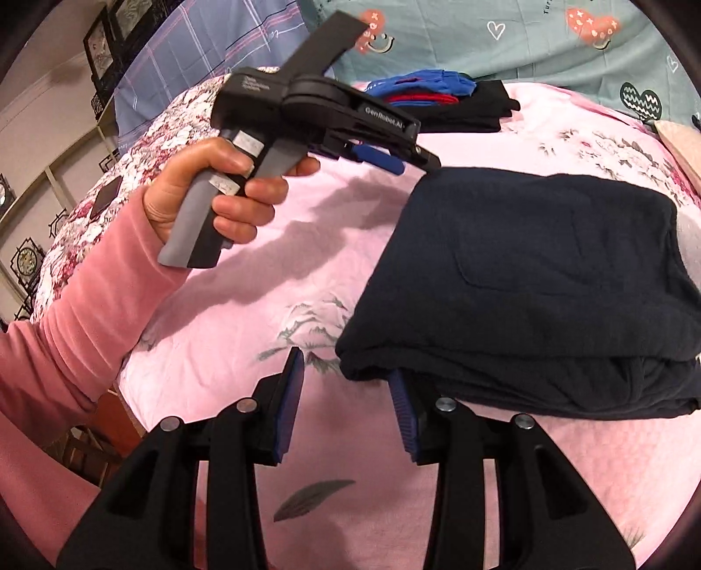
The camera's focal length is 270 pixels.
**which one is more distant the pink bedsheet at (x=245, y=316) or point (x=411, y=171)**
point (x=411, y=171)

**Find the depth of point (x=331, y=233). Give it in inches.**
10 inches

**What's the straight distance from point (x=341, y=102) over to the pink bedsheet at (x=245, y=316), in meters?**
0.17 meters

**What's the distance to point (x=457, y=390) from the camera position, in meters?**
0.11 meters

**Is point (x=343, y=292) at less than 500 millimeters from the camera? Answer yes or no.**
yes

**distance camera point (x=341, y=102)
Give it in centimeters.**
13 centimeters

